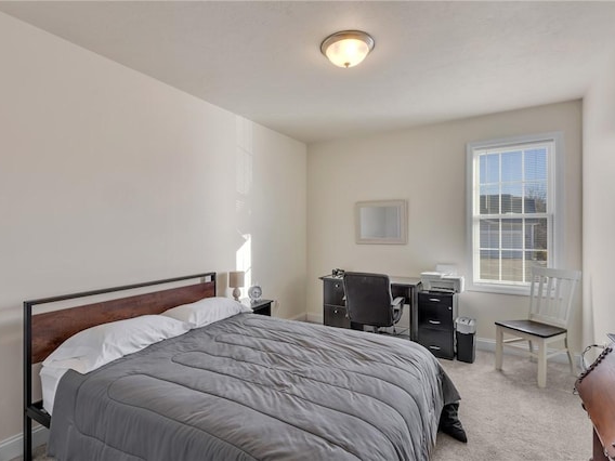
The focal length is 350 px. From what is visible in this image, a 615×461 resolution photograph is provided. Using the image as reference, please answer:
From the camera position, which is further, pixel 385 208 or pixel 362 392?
pixel 385 208

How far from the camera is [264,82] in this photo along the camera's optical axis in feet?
9.69

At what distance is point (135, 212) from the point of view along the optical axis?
2740 mm

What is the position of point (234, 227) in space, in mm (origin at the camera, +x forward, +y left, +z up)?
(3804, 813, 30)

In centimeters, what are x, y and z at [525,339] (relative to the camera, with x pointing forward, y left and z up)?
(314, -194, -97)

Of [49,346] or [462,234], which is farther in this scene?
[462,234]

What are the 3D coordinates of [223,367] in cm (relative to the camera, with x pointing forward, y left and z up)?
(191, 47, -76)

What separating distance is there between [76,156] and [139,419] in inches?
71.4

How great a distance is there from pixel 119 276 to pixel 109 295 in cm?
16

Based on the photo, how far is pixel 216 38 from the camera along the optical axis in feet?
7.37

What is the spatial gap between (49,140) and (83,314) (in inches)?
46.5

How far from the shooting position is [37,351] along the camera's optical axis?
6.71ft

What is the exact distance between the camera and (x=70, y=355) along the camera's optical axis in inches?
77.9

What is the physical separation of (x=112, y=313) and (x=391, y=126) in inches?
141

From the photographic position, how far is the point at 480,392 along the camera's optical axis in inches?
115

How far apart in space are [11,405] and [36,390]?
134 millimetres

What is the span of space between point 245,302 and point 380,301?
1485 mm

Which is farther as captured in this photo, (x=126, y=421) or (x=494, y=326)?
(x=494, y=326)

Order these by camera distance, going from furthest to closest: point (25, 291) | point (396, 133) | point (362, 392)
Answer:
point (396, 133) > point (25, 291) > point (362, 392)

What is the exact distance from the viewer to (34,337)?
6.69ft

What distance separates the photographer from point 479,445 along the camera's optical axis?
221 centimetres

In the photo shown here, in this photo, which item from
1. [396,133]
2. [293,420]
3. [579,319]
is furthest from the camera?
[396,133]

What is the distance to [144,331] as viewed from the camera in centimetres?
224
